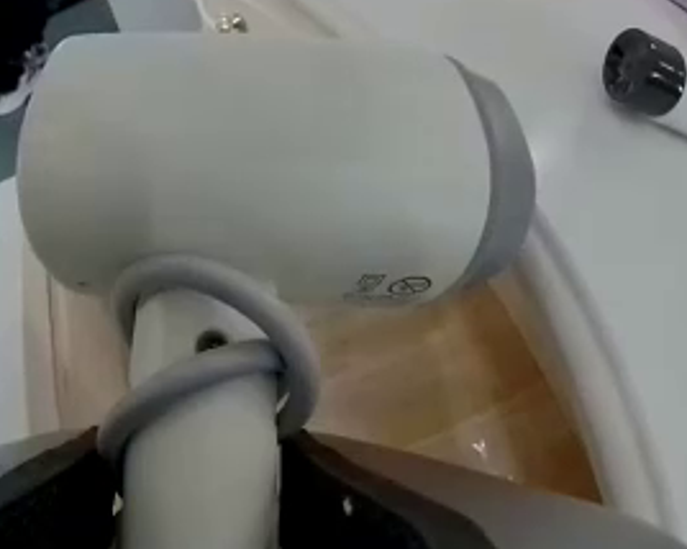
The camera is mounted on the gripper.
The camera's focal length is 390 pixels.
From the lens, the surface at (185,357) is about 75 mm away.
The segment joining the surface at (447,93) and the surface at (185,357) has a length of 78 mm.
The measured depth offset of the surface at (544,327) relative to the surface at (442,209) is 68 mm.
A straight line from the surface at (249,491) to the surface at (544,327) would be 122 mm long.
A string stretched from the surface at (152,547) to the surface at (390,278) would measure 77 mm.
